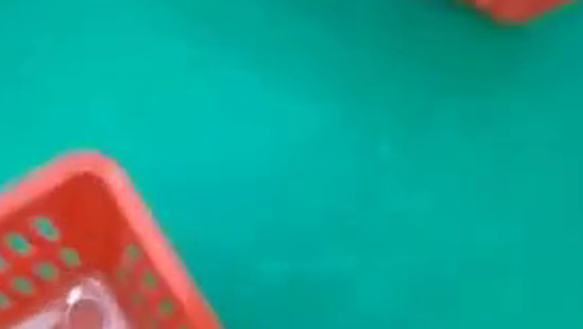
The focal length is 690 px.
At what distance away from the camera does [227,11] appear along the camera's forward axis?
8.57 inches

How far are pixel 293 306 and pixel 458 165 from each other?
0.216 feet

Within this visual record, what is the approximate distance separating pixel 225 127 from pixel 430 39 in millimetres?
70

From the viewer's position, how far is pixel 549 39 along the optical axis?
0.768ft

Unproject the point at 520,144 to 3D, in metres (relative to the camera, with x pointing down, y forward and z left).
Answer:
(-0.005, 0.223, -0.068)

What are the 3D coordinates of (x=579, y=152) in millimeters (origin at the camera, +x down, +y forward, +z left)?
(-2, 226, -86)

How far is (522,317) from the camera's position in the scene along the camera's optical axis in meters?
0.21

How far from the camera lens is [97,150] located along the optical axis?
7.84 inches

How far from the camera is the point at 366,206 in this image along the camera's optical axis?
0.21 m

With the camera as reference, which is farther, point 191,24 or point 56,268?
point 191,24

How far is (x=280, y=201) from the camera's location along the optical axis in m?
0.20

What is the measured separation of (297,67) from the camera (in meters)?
0.22

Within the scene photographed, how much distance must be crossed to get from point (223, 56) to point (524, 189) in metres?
0.10

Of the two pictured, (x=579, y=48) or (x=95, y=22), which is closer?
(x=95, y=22)

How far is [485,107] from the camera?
224 millimetres

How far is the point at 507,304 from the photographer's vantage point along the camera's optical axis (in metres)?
0.21

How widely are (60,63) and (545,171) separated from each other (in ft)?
0.49

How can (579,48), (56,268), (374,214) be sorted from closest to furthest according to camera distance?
(56,268)
(374,214)
(579,48)

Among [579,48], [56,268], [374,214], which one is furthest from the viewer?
[579,48]

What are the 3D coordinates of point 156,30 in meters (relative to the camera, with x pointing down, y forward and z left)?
(-0.040, 0.212, 0.041)

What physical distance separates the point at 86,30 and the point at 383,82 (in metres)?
0.09

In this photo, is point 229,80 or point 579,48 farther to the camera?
point 579,48

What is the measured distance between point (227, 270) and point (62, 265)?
4.7 cm
